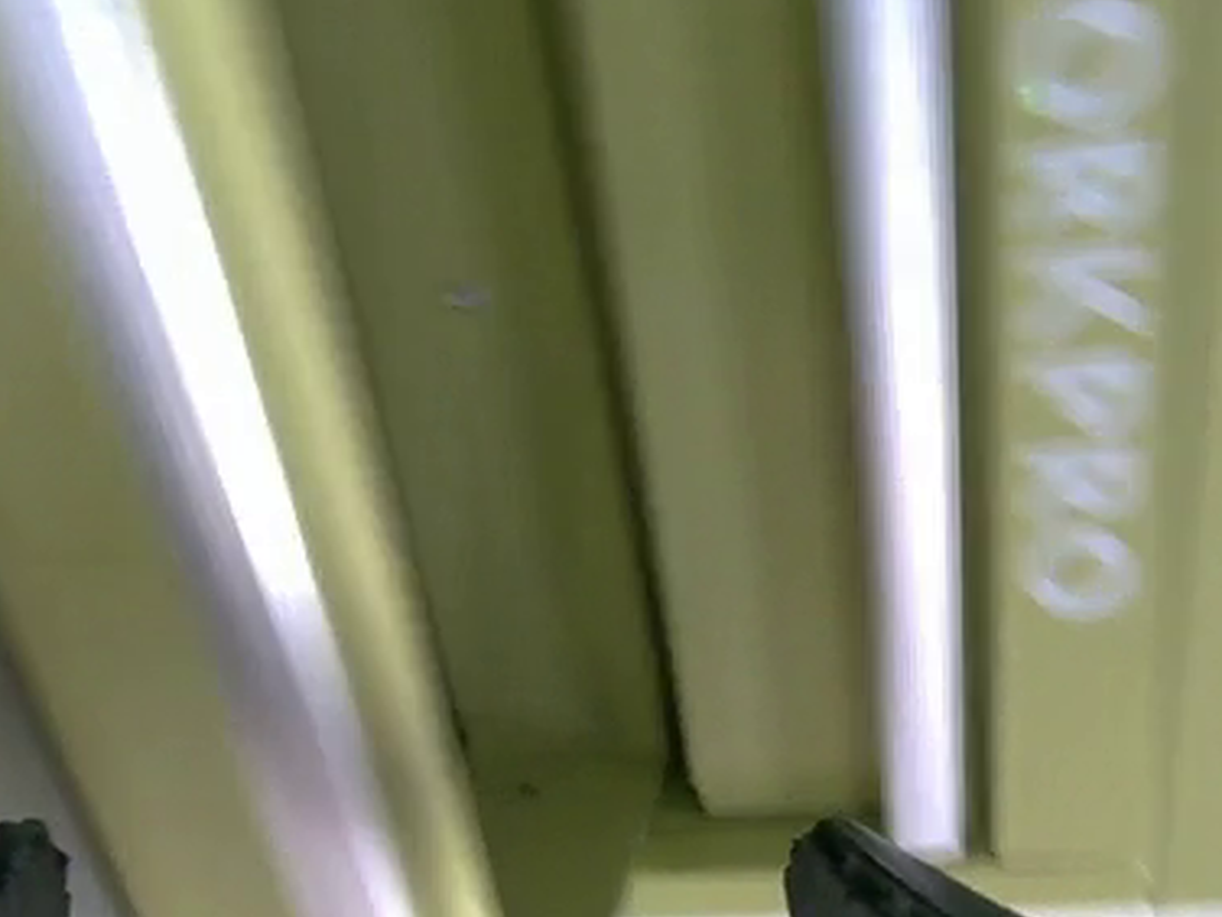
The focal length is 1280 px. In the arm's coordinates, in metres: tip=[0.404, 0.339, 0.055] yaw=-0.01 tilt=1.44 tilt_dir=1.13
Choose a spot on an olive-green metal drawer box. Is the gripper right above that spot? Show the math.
Olive-green metal drawer box: pixel (687, 352)
Going straight down, the gripper lands at: (356, 857)
Gap right in the image ≈ 0.073 m
Gap up in the image ≈ 0.099 m
Image right, in the arm's axes = (cos(yaw), sin(yaw)) = (cos(-0.01), sin(-0.01)) = (1.000, -0.010)
Image up, in the arm's axes = (-sin(yaw), cos(yaw)) = (0.010, 1.000)
Move = gap right × image right + gap up × image up = 0.073 × (1.000, -0.010) + 0.099 × (0.010, 1.000) = (0.074, 0.098) m
New position = tip + move = (0.404, 0.339) + (0.074, 0.098) = (0.478, 0.437) m
Distance to move = √(0.074² + 0.098²) = 0.123 m
Lined up (within 0.02 m)? 0.123 ≥ 0.02, so no
